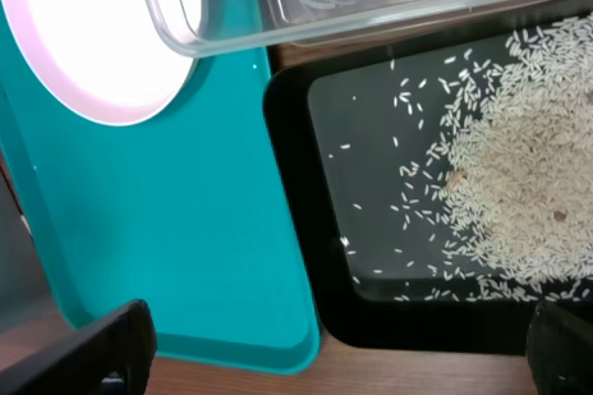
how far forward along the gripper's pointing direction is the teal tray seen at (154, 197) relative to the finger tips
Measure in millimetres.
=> 241
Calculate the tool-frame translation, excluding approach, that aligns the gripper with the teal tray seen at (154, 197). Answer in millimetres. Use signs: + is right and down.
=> (-160, 96)
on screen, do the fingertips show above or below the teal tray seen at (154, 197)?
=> below
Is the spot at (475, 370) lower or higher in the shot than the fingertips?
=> lower
